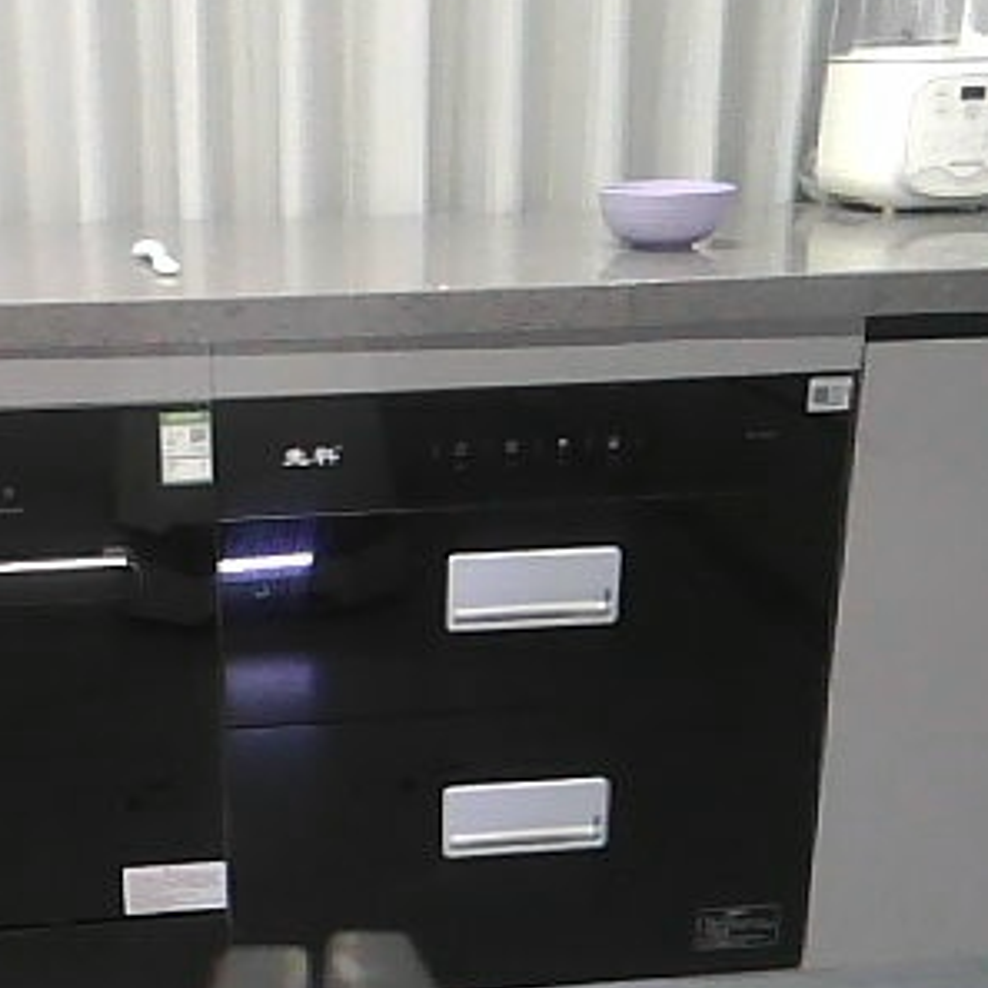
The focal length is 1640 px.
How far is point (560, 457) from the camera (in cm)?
147.2
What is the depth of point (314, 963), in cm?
153.9
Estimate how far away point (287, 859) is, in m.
1.578
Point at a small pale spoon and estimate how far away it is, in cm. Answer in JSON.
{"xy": [158, 254], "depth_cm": 155.9}
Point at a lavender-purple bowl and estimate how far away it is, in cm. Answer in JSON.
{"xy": [670, 214], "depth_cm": 156.8}
